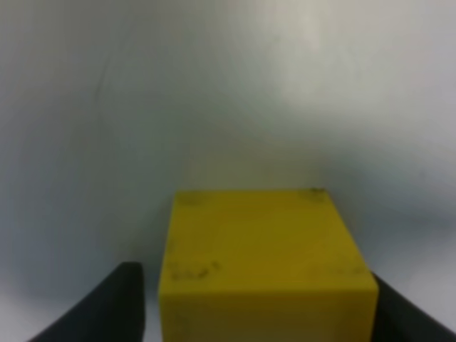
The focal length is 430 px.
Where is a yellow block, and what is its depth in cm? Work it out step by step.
Location: (265, 266)
Endpoints: (162, 265), (365, 265)
Apparent size = 365 - 162 = 203 px
Actual size ≈ 3.9 cm
Depth = focal length × actual size / apparent size = 430 × 3.9 / 203 = 8.3 cm
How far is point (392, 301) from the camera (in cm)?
9.7
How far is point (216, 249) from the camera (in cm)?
8.6
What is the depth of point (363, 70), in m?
0.10
